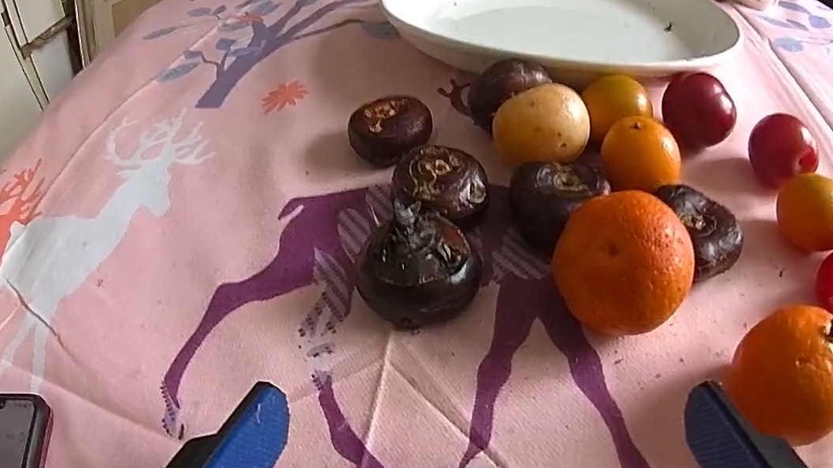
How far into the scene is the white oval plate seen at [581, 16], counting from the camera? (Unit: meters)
0.342 m.
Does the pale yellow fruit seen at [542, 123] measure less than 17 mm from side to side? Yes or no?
No.
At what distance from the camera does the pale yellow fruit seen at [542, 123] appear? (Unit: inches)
7.6 in.
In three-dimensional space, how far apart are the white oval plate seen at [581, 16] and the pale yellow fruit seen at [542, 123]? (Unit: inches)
8.1 in.
